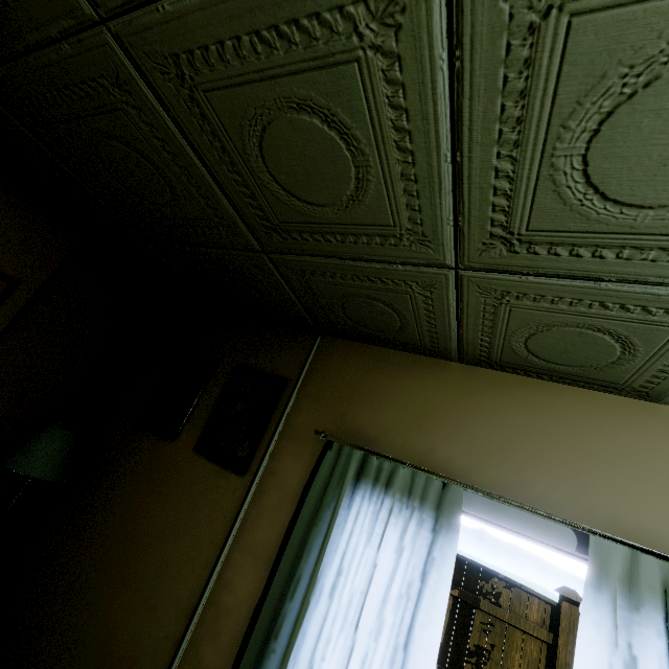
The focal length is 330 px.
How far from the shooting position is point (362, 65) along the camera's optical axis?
85 cm

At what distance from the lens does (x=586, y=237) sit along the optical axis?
3.39 feet

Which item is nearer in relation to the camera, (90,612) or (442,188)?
(442,188)

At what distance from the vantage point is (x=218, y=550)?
2004mm

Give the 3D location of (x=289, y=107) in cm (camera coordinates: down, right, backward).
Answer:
(-69, -14, -102)

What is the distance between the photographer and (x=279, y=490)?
2066 millimetres

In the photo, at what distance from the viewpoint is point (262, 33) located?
2.85ft

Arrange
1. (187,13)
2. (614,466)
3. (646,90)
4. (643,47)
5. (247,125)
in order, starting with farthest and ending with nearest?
(614,466), (247,125), (187,13), (646,90), (643,47)

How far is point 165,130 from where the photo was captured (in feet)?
4.24

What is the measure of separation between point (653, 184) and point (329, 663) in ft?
7.16

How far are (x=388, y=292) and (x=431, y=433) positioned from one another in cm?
88

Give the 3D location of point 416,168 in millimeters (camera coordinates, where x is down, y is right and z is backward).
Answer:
(-516, 256, -1042)

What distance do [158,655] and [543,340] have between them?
2616 millimetres

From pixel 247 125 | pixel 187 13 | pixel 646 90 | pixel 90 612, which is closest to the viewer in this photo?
pixel 646 90

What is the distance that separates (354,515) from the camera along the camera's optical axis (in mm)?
1809

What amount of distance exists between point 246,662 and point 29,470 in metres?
1.76

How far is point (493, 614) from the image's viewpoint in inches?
196

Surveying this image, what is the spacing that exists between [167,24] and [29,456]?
2569 mm

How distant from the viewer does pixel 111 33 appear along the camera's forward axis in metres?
1.03

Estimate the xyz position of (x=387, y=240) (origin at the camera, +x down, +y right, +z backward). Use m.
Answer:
(-0.38, 0.22, -1.38)

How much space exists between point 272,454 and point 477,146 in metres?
2.00

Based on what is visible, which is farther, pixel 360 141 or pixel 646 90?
pixel 360 141

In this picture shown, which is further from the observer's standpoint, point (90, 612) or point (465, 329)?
point (90, 612)
